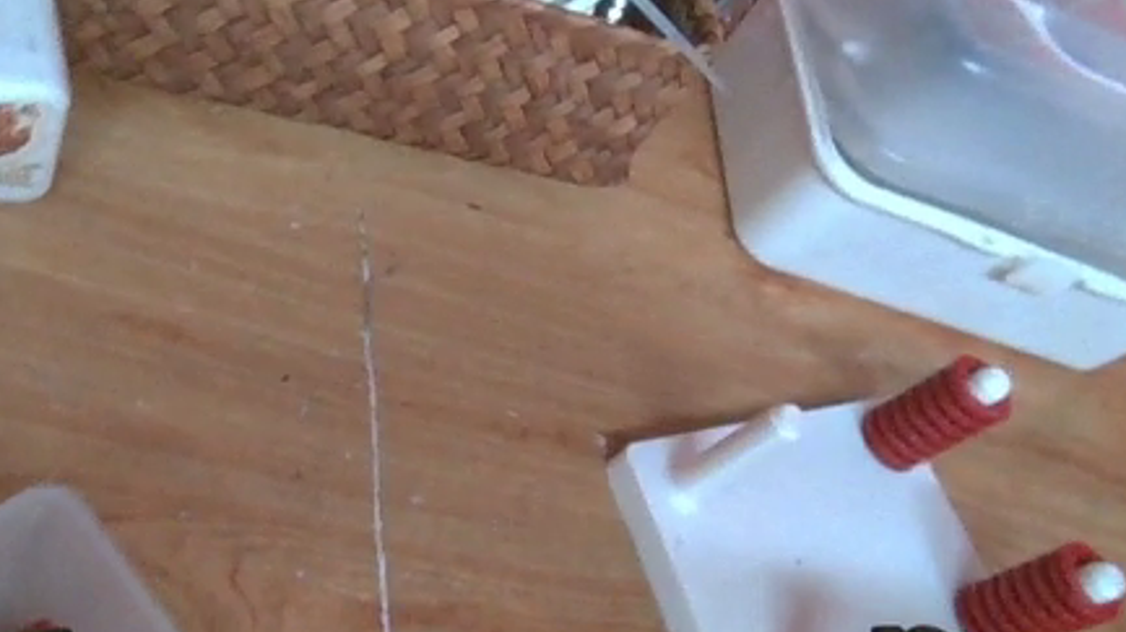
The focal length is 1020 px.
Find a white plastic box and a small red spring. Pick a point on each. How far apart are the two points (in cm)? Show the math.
White plastic box: at (976, 136), depth ≈ 40.7 cm
Small red spring: at (958, 401), depth ≈ 39.3 cm
Gap across the image ≈ 10.7 cm
Depth gap = 40.7 − 39.3 = 1.4 cm
Distance = √(gap across the image² + depth gap²) = √(10.7² + 1.4²) = 10.8 cm
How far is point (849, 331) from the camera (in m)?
0.488
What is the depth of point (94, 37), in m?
0.343
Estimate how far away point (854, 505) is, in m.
0.407
